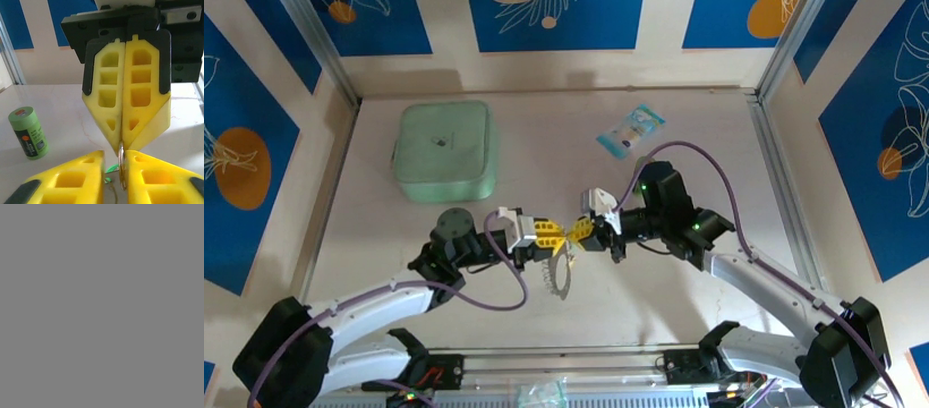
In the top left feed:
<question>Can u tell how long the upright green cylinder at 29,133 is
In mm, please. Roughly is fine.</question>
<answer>115</answer>
